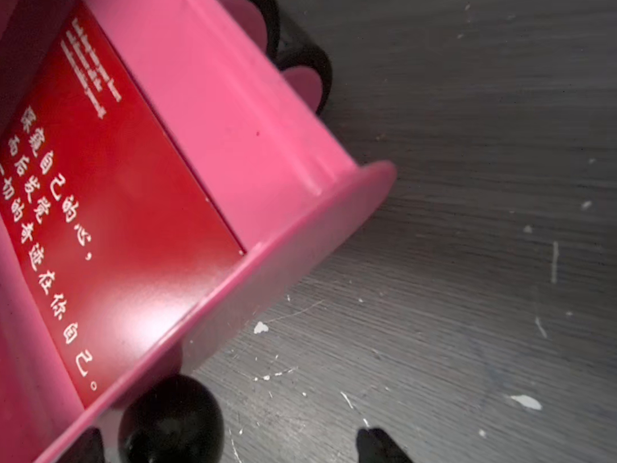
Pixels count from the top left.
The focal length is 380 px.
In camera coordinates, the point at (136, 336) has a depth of 4.6 inches.
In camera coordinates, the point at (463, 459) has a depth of 7.4 inches.
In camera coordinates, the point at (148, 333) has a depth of 4.6 inches.
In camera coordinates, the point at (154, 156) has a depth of 4.6 inches.
